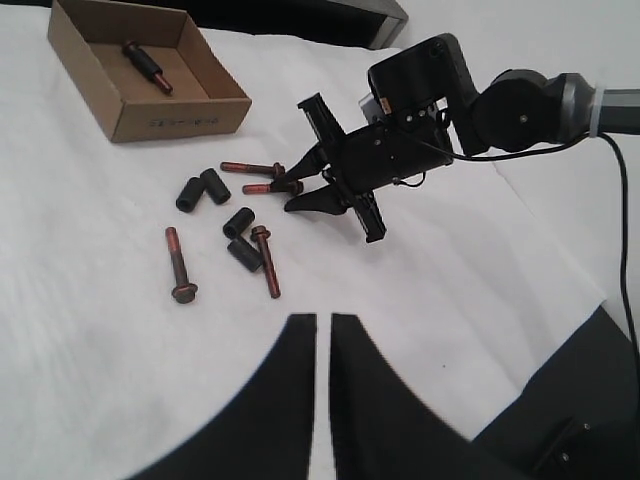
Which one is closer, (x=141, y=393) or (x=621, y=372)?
(x=141, y=393)

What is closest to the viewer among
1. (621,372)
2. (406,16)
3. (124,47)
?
(124,47)

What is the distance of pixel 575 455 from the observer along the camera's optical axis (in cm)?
50.5

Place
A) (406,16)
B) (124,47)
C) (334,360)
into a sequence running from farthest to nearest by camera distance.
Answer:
(406,16) > (124,47) > (334,360)

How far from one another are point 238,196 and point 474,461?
466mm

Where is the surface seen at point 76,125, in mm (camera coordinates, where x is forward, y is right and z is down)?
(459, -225, -86)

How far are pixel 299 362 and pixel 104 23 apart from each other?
53.5 centimetres

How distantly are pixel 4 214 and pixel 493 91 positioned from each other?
0.386 metres

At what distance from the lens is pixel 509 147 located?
40.3 centimetres

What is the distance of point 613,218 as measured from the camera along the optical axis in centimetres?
77.8

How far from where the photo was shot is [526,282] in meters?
0.702

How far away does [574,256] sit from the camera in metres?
0.828

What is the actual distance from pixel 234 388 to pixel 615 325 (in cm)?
64.1

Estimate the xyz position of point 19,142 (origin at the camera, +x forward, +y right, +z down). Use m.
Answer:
(0.418, -0.252, -0.064)

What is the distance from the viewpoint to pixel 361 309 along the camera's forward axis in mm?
504

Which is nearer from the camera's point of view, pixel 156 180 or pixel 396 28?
pixel 156 180

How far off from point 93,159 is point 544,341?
0.567m

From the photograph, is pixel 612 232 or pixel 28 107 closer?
pixel 28 107

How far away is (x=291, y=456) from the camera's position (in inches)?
2.50

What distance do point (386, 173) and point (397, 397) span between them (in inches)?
14.94

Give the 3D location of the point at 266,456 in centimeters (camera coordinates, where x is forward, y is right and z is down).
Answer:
(6.3, -0.7, 3.0)

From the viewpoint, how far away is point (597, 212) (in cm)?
79.1

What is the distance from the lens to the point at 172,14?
1.840ft
